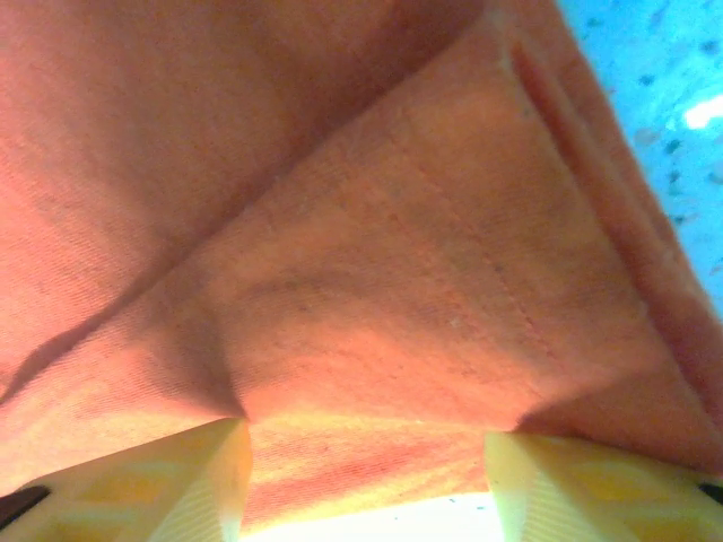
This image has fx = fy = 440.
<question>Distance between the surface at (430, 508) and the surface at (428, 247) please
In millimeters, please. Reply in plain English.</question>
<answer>About 80 millimeters apart.</answer>
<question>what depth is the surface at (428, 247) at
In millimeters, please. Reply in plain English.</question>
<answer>It's roughly 69 millimeters from the lens.</answer>
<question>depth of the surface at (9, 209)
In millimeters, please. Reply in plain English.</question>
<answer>Around 82 millimeters.</answer>
